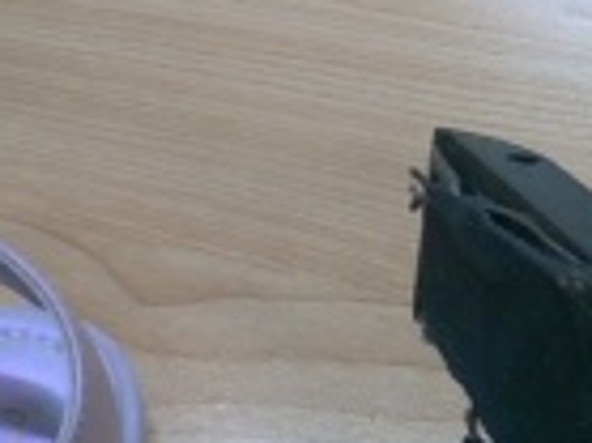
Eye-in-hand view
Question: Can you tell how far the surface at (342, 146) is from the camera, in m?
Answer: 0.218 metres

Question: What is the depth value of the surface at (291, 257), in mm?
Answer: 201 millimetres

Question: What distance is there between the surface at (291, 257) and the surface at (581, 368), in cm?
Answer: 12.4 centimetres

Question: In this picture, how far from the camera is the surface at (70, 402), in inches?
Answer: 4.7 inches

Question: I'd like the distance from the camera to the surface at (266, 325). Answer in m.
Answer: 0.191 metres

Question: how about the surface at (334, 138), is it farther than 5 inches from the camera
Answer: Yes

